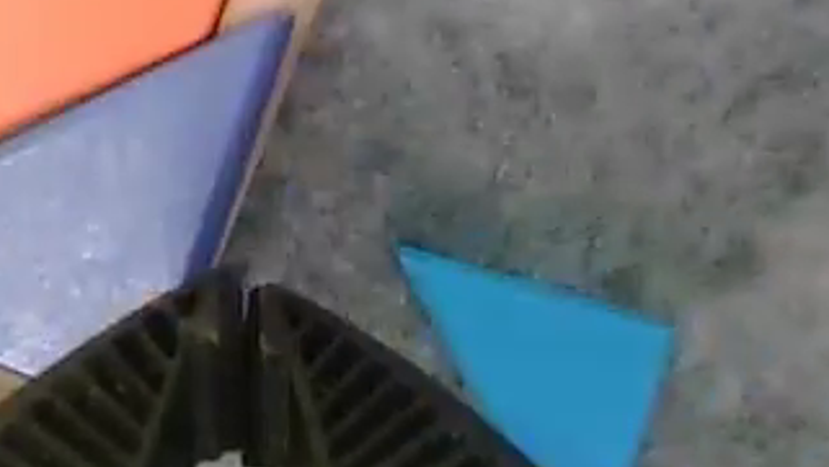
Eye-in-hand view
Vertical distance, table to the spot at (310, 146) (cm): 0.0
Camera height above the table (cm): 13.6
